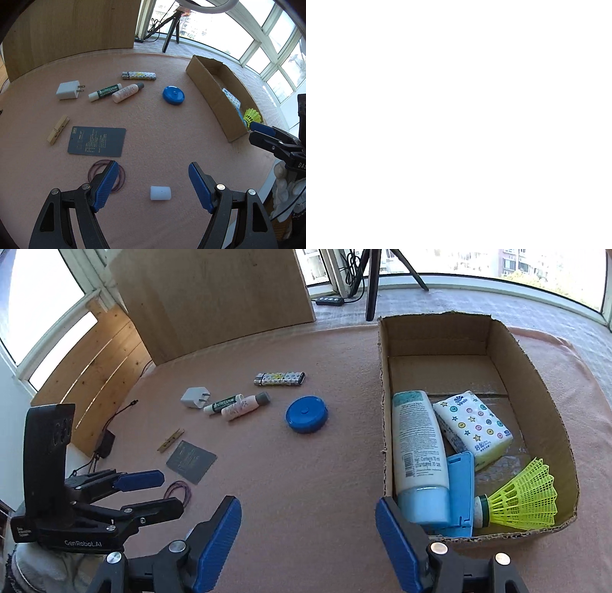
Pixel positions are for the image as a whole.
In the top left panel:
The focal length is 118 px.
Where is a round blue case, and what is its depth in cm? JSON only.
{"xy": [173, 95], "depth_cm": 24.3}
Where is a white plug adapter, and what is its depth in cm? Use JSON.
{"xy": [68, 89], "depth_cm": 17.9}
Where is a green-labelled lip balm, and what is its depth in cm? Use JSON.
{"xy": [106, 92], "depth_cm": 20.7}
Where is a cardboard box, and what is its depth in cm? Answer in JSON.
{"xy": [212, 95], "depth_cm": 25.9}
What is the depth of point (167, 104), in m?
0.245
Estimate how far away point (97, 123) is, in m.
0.189
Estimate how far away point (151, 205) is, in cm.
15.2
